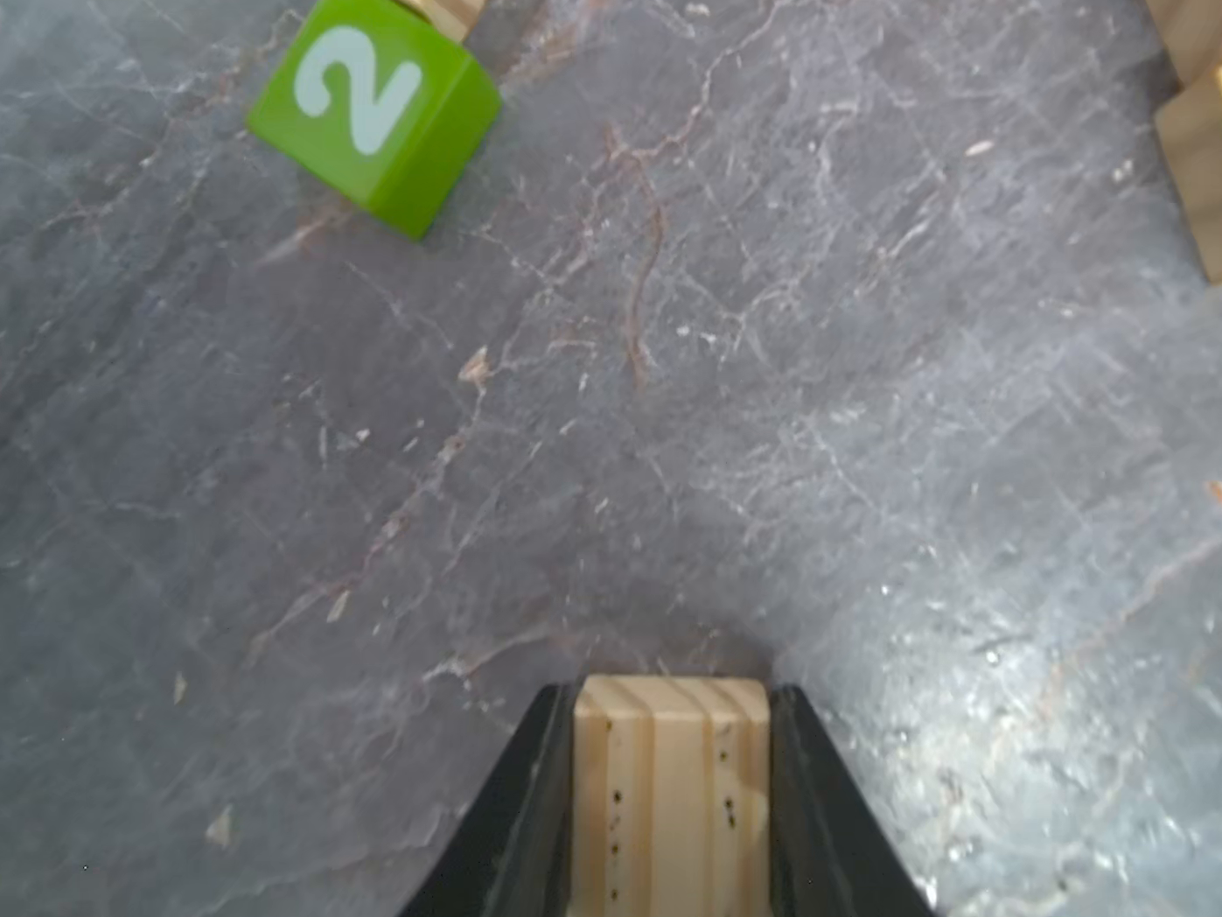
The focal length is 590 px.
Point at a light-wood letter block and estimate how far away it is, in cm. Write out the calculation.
Position in the image: (668, 738)
Edges: (573, 803), (768, 803)
Span in the image = 768 − 573 = 195 px
True span ≈ 2.7 cm
Depth = focal length × true span ÷ span in the image = 590 × 2.7 ÷ 195 = 8.2 cm
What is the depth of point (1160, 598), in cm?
9.6
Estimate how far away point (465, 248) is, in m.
0.109
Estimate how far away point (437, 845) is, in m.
0.102
